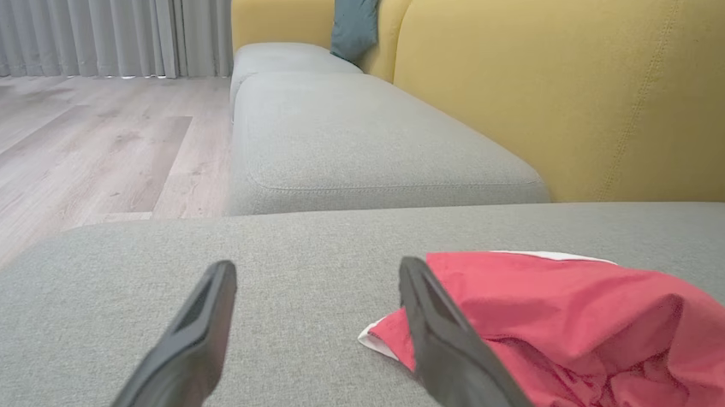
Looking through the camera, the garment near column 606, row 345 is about 24.5 cm away.
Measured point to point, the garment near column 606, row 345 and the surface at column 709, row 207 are 51.6 cm apart.
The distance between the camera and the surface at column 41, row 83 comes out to 291.7 cm.
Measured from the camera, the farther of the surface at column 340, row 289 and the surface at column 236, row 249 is the surface at column 236, row 249.
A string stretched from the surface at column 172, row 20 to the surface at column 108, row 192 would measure 251.8 cm.
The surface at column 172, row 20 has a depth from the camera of 329.3 cm.
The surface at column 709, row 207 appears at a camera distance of 62.2 cm.
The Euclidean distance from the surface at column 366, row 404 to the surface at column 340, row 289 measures 11.2 cm.
